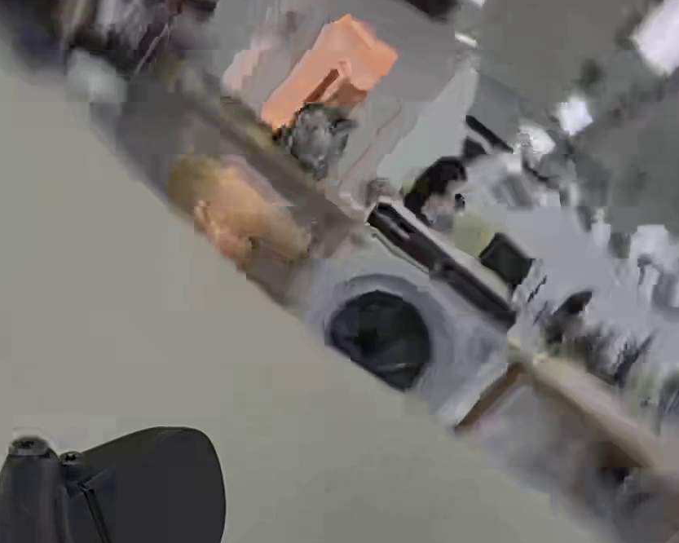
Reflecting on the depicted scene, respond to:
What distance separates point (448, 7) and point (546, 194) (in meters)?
3.972

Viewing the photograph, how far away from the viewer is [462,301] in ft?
4.584

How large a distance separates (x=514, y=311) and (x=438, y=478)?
0.776m

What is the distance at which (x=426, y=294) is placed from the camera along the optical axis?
1414 mm

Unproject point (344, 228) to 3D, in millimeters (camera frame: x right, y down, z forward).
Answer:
(14, -134, 1473)

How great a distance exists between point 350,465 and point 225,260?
509mm

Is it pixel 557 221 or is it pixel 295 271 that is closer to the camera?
pixel 295 271

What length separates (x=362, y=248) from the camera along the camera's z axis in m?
1.444

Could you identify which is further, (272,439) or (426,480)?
(426,480)

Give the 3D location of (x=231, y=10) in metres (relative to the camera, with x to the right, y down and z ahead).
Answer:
(-1.669, -3.410, 5.648)

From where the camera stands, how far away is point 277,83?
6.631m

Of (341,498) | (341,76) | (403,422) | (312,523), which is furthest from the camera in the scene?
(341,76)

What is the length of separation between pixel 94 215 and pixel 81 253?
0.126m

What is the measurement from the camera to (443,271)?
4.585 ft

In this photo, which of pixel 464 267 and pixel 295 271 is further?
pixel 295 271

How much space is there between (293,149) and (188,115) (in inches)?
18.53

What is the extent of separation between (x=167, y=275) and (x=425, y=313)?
2.921 feet

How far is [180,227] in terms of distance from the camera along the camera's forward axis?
0.938m

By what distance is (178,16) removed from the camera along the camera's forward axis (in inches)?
193.41

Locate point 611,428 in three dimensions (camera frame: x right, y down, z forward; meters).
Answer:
(0.899, 0.584, 1.368)

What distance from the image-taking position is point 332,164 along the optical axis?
1702mm

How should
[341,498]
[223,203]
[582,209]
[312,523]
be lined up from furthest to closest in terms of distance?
1. [582,209]
2. [223,203]
3. [341,498]
4. [312,523]

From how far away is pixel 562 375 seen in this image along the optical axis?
160.9 cm
